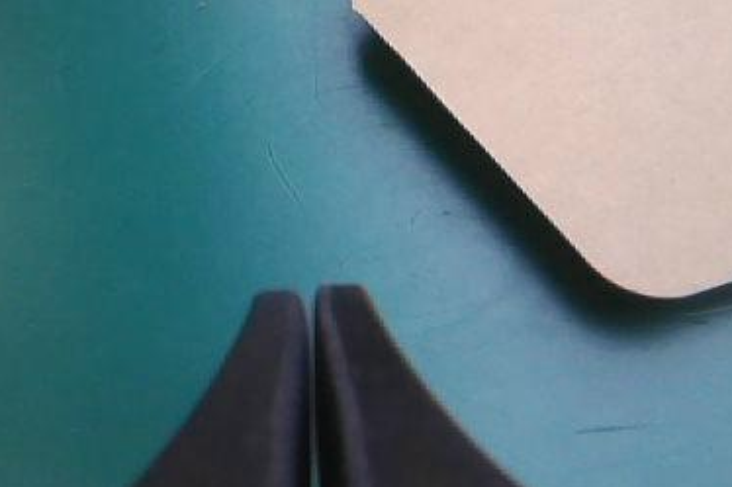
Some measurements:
lateral gap to the box @ (697, 16) = Right by 10.8 cm.
